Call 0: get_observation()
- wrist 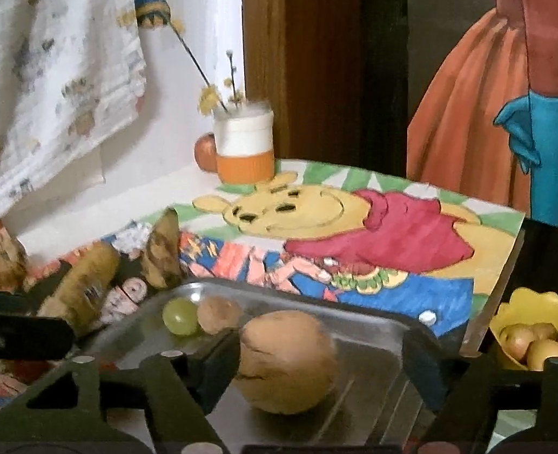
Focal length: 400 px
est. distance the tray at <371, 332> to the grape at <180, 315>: 12.5 cm
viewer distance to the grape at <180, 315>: 26.2 cm
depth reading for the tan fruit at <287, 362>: 16.0 cm
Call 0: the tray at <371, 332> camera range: 23.3 cm
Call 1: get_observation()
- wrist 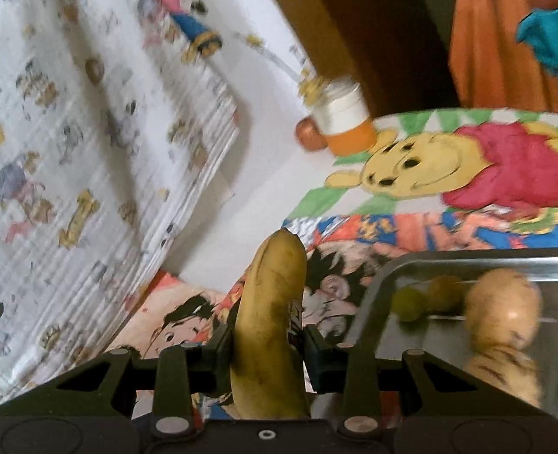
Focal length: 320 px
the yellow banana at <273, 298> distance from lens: 12.9 cm
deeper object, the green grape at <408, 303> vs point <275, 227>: point <275, 227>
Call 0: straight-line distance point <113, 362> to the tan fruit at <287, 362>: 14.0 cm
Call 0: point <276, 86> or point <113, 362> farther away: point <276, 86>
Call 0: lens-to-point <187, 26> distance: 56.7 cm
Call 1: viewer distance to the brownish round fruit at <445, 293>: 20.0 cm
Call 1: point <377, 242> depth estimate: 29.7 cm
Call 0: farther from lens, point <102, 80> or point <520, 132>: point <520, 132>
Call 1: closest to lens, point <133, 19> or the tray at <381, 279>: the tray at <381, 279>
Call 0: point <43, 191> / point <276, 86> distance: 35.5 cm
